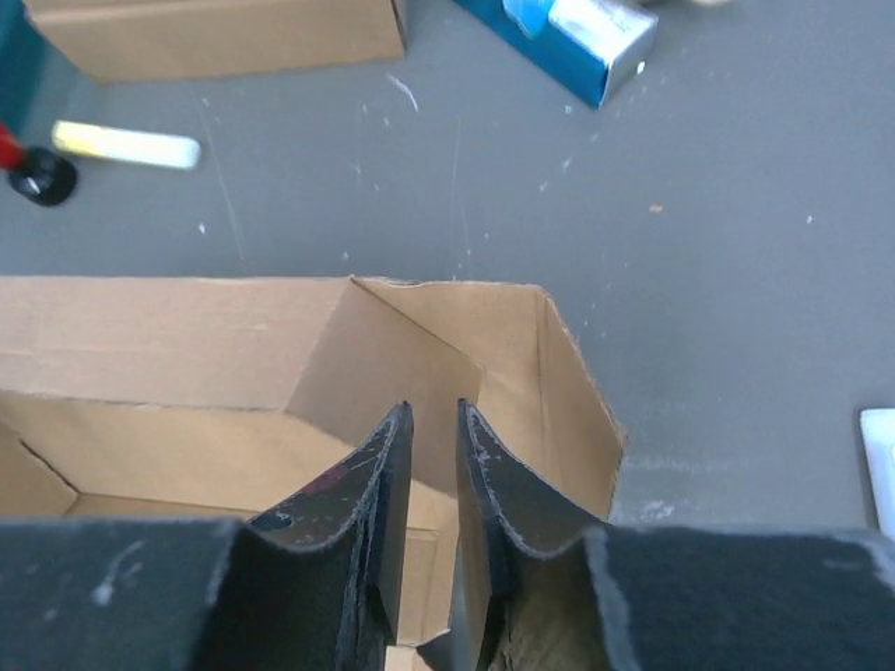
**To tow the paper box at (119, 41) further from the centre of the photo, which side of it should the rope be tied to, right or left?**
left

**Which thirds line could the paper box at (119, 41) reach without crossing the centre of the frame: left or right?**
left

